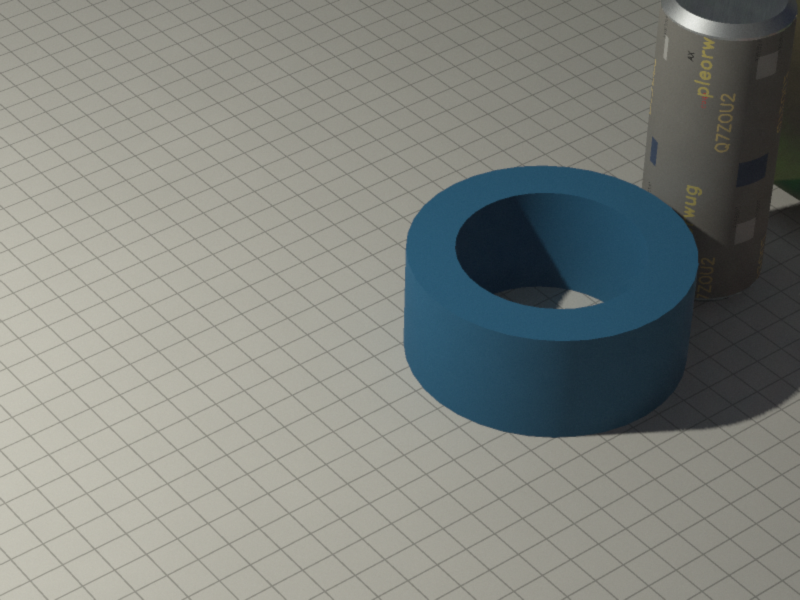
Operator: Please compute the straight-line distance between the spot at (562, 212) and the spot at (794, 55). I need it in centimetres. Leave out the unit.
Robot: 21.0
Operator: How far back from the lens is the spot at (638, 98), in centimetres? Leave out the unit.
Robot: 110.3
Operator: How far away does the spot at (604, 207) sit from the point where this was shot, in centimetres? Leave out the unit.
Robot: 95.4
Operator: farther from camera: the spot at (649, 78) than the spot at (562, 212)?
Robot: Yep.
